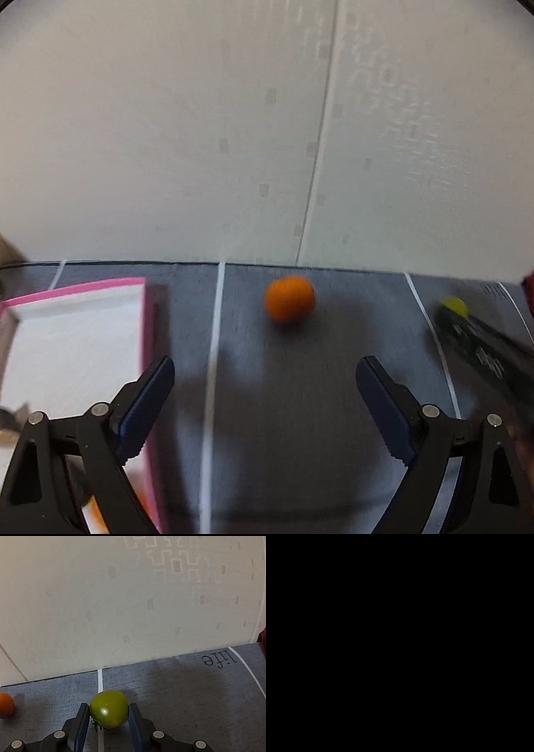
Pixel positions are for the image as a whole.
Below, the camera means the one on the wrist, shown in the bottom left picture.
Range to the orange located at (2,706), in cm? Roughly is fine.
13 centimetres
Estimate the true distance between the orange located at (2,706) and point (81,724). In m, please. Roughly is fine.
0.17 metres
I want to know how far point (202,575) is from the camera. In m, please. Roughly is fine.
0.16 metres
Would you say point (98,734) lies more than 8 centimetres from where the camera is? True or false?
True
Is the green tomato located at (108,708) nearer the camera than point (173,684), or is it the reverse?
The green tomato located at (108,708)
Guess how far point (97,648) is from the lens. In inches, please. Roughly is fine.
8 inches
